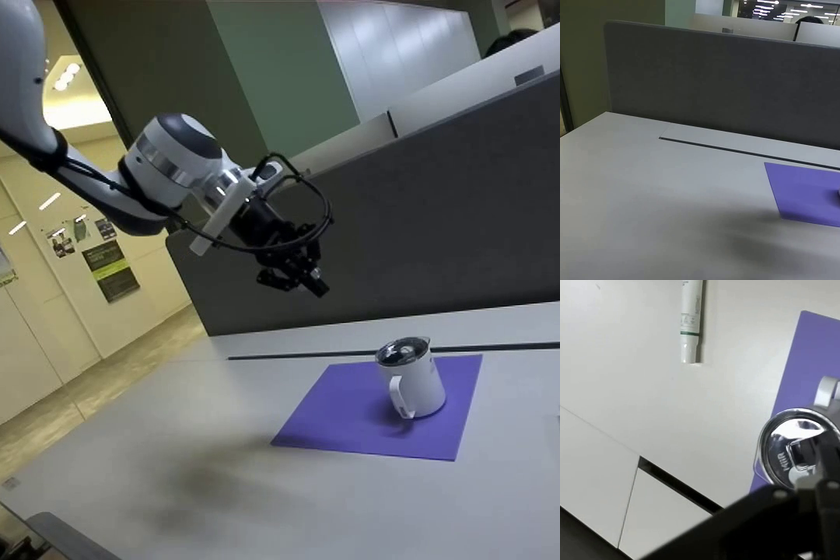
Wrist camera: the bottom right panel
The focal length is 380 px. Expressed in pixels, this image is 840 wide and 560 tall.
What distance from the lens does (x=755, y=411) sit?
464 millimetres

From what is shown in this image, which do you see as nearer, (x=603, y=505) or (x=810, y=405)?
(x=810, y=405)

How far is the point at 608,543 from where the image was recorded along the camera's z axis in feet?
2.223

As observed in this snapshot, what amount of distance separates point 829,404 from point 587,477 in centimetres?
47.1

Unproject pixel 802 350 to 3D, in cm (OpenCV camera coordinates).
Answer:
(11.6, -7.9, 41.5)

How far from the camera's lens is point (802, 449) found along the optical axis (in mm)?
328

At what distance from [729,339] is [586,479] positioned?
1.175 ft

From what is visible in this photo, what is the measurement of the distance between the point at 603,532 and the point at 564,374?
0.268 metres

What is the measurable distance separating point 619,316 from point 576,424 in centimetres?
20.1

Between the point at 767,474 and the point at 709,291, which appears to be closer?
the point at 767,474

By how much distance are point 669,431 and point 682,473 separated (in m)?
0.063

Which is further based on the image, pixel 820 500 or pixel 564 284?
pixel 564 284

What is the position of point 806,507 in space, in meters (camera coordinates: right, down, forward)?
(0.034, 0.029, 0.118)

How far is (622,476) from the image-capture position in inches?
24.44

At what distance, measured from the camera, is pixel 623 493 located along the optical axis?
0.627 metres

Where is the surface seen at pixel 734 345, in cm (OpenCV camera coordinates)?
(4.3, -9.2, 46.7)

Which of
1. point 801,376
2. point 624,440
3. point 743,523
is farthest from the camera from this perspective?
point 624,440

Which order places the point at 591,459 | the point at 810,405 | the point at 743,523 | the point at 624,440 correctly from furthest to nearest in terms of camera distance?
the point at 591,459, the point at 624,440, the point at 810,405, the point at 743,523

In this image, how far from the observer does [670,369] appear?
53.2 cm

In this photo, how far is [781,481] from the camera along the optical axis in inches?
13.49

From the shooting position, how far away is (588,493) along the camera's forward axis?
0.675m

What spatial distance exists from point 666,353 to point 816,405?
26.4cm

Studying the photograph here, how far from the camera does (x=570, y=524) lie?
0.709m
